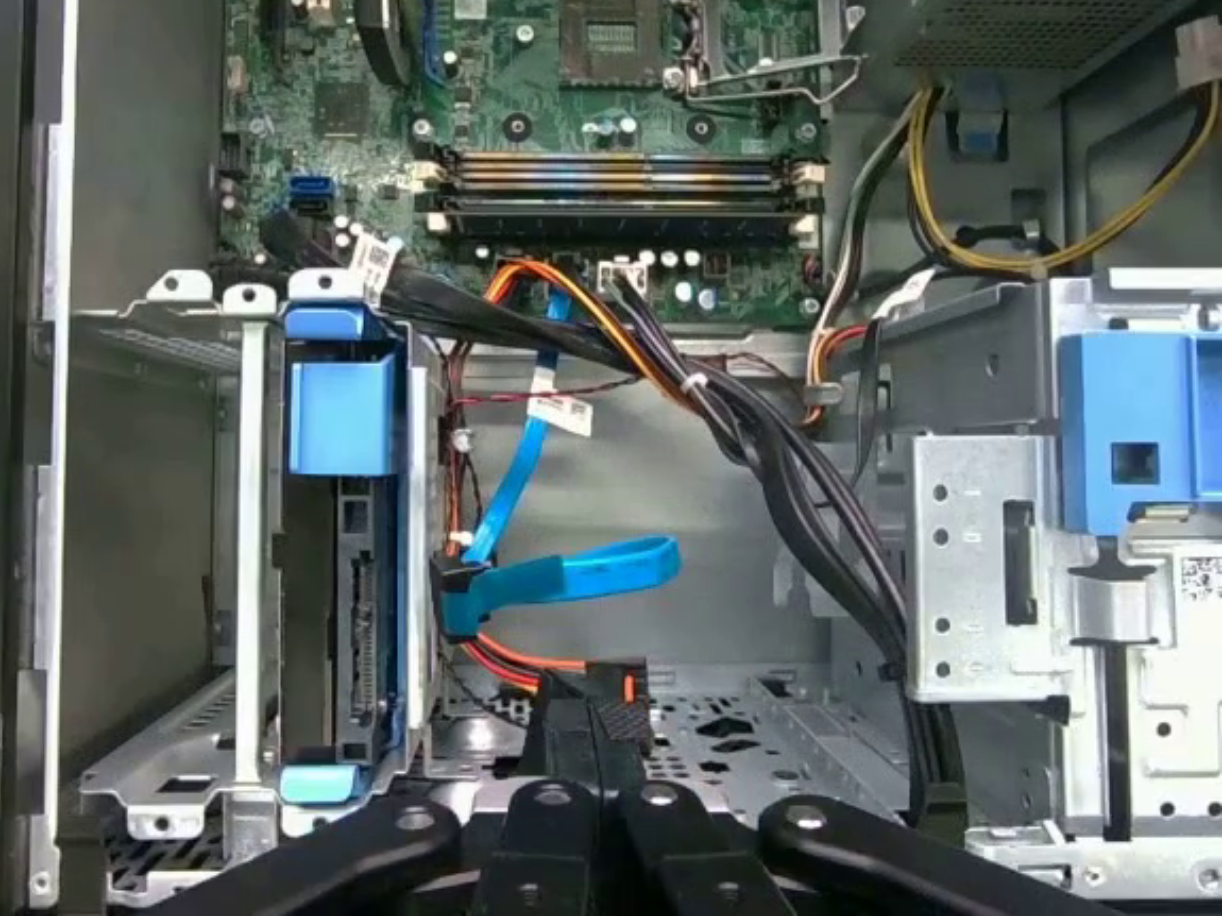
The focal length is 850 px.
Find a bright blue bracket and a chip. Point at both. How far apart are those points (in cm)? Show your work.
Bright blue bracket: at (1140, 389), depth ≈ 18.5 cm
Chip: at (611, 24), depth ≈ 34.3 cm
Difference in the image plane ≈ 18.6 cm
Depth difference = 34.3 − 18.5 = 15.8 cm
Distance = √(difference in the image plane² + depth difference²) = √(18.6² + 15.8²) = 24.4 cm
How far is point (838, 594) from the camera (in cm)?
22.9
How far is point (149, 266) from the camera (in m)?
0.26
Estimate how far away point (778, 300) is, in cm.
34.1
